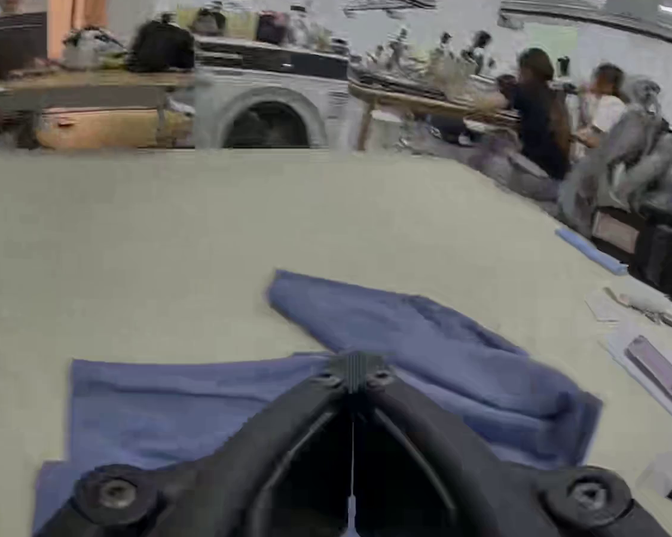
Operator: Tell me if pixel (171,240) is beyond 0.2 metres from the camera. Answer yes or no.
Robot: Yes
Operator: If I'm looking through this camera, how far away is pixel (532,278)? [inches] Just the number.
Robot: 22.7
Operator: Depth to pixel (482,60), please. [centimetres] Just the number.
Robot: 333.9
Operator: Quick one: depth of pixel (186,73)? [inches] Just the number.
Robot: 34.7
